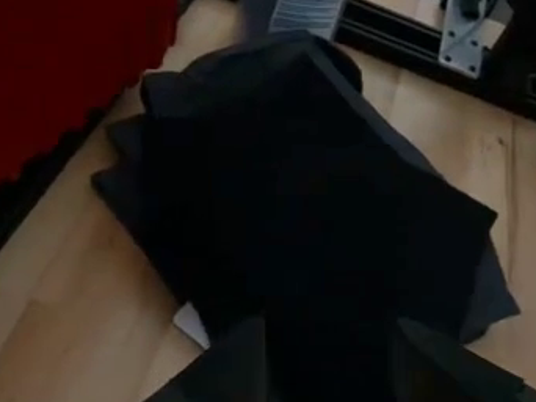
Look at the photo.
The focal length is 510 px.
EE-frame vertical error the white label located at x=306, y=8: 111 millimetres up
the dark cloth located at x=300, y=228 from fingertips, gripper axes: 2 millimetres to the left; 52 millimetres down; 260 millimetres forward
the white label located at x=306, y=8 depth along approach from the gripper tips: 418 millimetres
